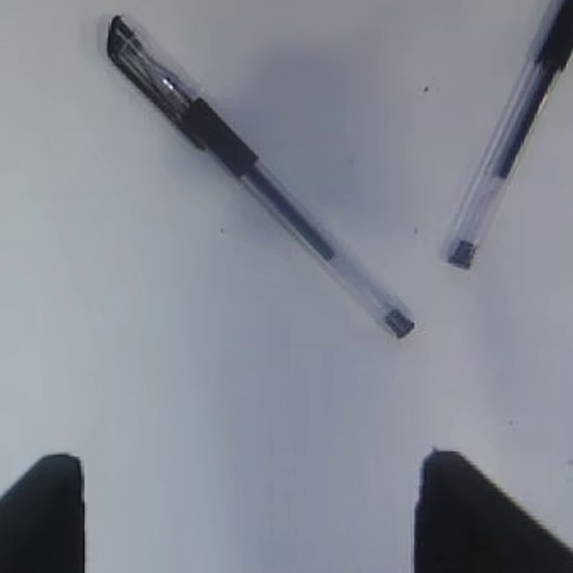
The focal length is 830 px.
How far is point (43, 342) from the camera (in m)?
0.29
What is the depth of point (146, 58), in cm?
29.2
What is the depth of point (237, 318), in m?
0.30
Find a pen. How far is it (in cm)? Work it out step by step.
Position in the image: (171, 93)
Edges: (109, 32), (409, 332)
Apparent size = √((409 − 109)² + (332 − 32)²) = 424 px
Actual size ≈ 15.1 cm
Distance from the camera = focal length × actual size ÷ apparent size = 830 × 15.1 ÷ 424 = 29.6 cm
